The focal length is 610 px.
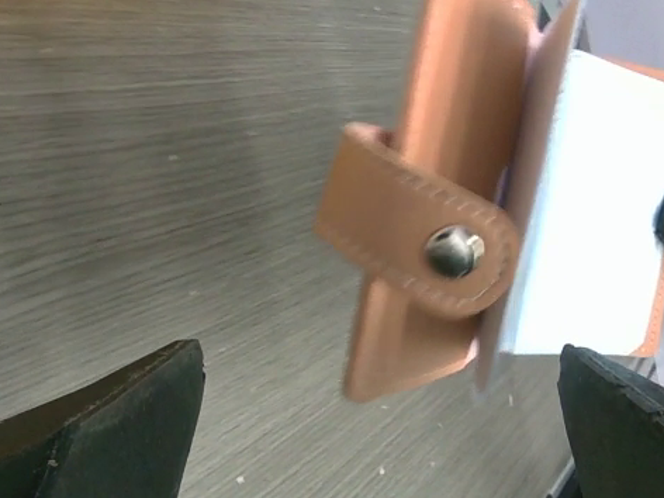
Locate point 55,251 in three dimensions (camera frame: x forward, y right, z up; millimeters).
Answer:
(205, -89, -1)

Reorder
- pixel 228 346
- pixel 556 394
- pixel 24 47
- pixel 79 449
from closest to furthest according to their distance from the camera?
1. pixel 79 449
2. pixel 24 47
3. pixel 228 346
4. pixel 556 394

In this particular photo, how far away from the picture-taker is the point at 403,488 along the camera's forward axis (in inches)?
12.81

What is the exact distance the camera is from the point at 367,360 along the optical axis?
138 millimetres

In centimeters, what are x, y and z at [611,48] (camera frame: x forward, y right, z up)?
(67.3, 31.8, 22.8)

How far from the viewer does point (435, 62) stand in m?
0.139

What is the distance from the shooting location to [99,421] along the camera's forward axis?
0.099m

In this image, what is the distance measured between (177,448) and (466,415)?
0.932 ft

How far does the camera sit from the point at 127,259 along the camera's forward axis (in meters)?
0.223

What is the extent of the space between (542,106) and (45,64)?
0.160 metres

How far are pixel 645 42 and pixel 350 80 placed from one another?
1.585ft

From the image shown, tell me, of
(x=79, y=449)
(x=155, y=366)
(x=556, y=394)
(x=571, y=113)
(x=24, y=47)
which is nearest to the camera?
(x=79, y=449)

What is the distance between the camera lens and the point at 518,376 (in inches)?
17.50

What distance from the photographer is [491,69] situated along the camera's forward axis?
154mm

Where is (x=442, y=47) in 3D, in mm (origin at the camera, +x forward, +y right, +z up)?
(140, 26, 46)

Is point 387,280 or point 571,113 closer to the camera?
point 387,280

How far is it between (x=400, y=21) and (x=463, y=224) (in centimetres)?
28.8

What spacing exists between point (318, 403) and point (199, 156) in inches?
4.85

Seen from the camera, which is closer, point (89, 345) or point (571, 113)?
point (571, 113)

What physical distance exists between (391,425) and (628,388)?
232 mm

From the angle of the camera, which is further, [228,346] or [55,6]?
[228,346]

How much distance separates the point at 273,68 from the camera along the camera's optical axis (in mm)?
290

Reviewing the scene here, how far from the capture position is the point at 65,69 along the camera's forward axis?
21.5 centimetres
